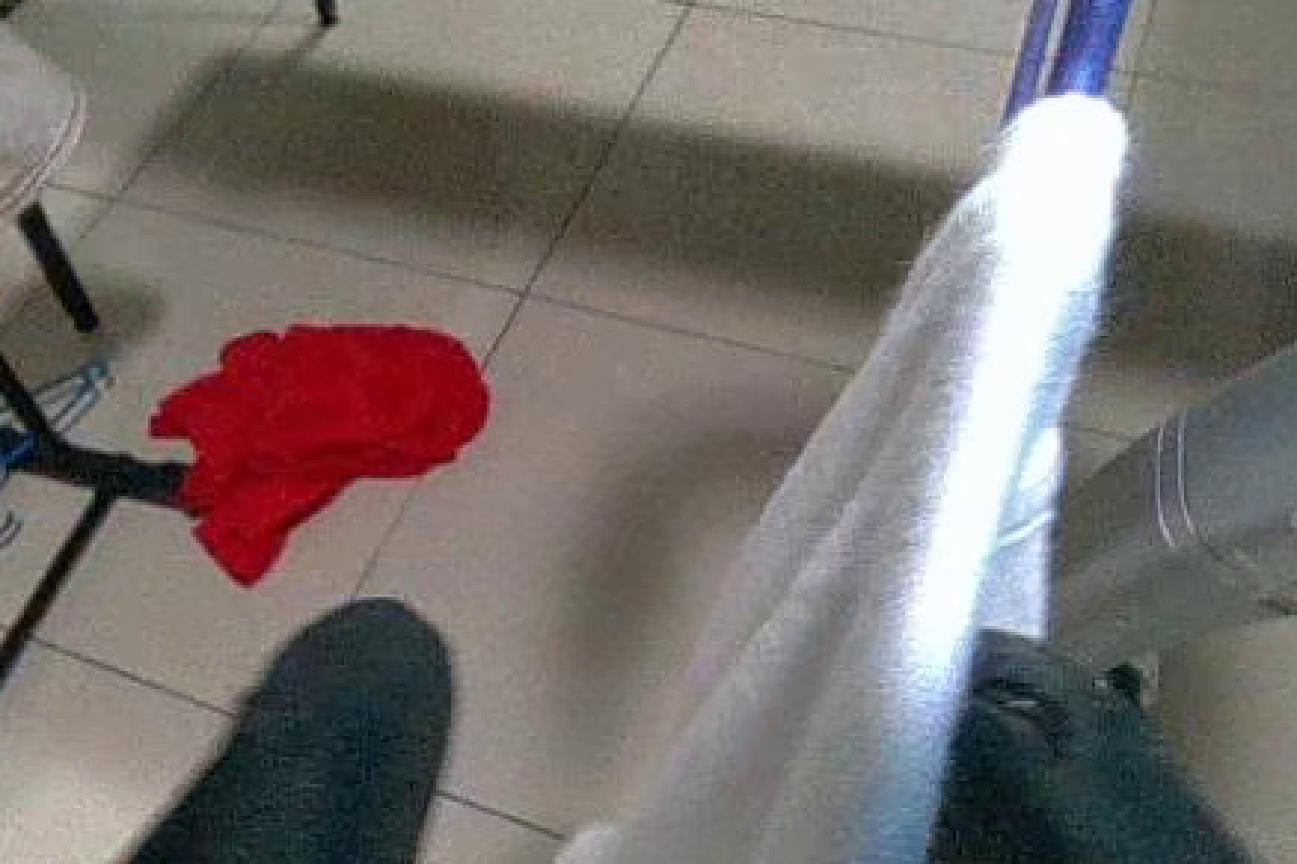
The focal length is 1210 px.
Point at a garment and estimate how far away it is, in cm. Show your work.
Pixel: (304, 408)
Edges: (183, 498), (445, 334)
Span in the image = sqrt((445 - 183)^2 + (498 - 334)^2) = 309 px
Real span: about 31.0 cm
Depth = focal length * real span / span in the image = 1210 * 31.0 / 309 = 121.4 cm
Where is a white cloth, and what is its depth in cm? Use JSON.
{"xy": [814, 746], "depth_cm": 7.7}
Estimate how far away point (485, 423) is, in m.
1.197
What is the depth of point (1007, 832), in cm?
7.1
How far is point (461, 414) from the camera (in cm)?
119.0
